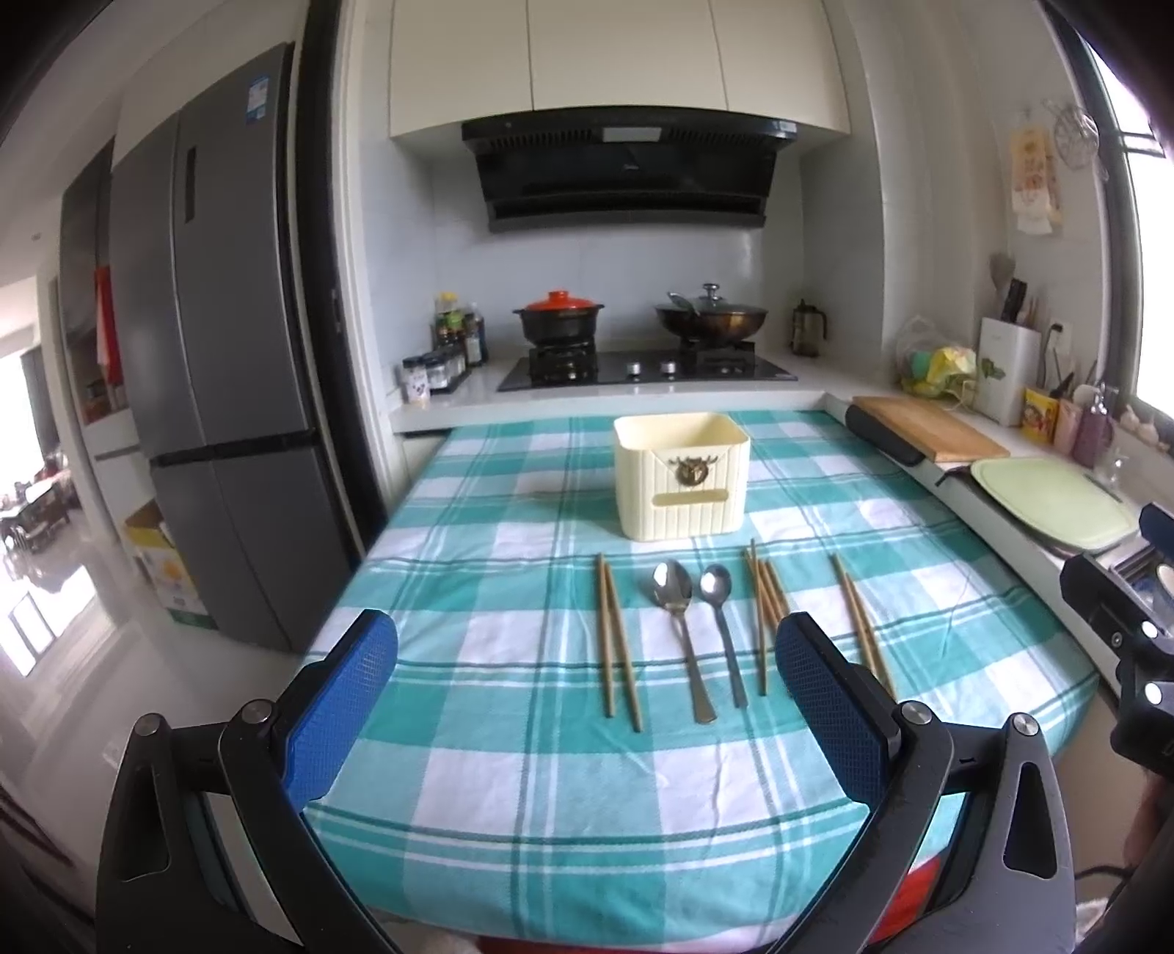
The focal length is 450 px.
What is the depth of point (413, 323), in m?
1.146
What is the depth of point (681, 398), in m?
0.976
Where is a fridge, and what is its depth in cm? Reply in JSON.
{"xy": [218, 369], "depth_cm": 86.8}
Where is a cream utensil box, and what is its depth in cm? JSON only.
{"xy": [682, 468], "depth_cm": 52.6}
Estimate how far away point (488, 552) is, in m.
0.569
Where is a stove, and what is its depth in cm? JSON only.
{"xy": [564, 365], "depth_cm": 118.2}
